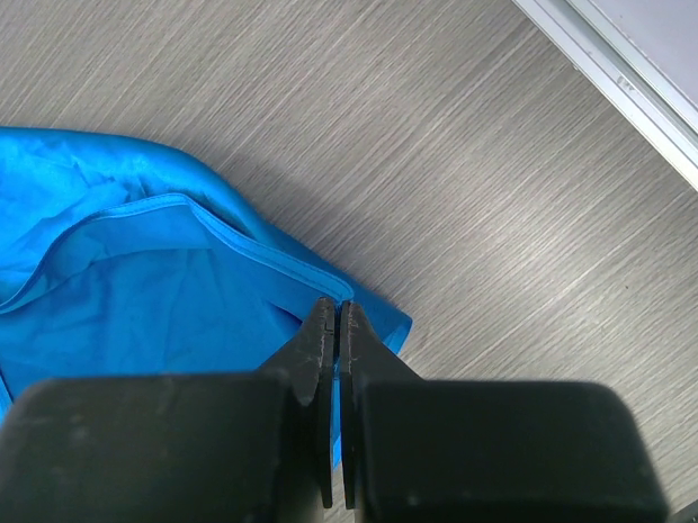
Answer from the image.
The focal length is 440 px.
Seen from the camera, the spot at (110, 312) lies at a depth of 13 inches.
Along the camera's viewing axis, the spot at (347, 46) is 12 inches out.
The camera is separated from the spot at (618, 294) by 11 inches.
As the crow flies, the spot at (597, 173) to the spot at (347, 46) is 7 inches.
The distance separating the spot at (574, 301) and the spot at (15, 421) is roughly 12 inches.
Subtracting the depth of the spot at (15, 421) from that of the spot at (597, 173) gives 10 inches.
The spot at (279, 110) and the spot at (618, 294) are 10 inches apart.
